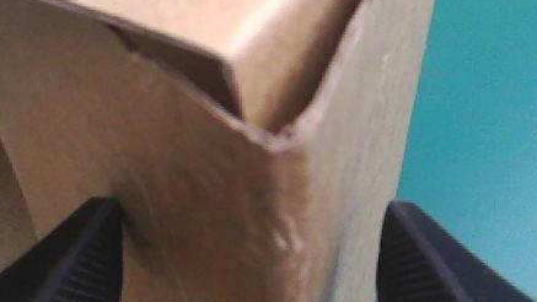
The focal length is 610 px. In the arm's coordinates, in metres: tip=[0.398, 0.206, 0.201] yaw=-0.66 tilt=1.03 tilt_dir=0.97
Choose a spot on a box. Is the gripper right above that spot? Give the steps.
Box: pixel (184, 4)
Going straight down, the gripper lands at: (251, 242)
Error right in the picture ≈ -0.005 m
Error up in the picture ≈ 0.009 m
Picture right, in the arm's axes = (cos(yaw), sin(yaw)) = (cos(-0.66), sin(-0.66)) = (0.790, -0.613)
Picture up, in the arm's axes = (-sin(yaw), cos(yaw)) = (0.613, 0.790)
Move = error right * picture right + error up * picture up = -0.005 * (0.790, -0.613) + 0.009 * (0.613, 0.790) = (0.002, 0.010) m
Goal = tip + move = (0.398, 0.206) + (0.002, 0.010) = (0.400, 0.216) m
Distance to move = sqrt(0.002^2 + 0.010^2) = 0.010 m
Lined up (within 0.02 m)? 0.010 < 0.02, so yes
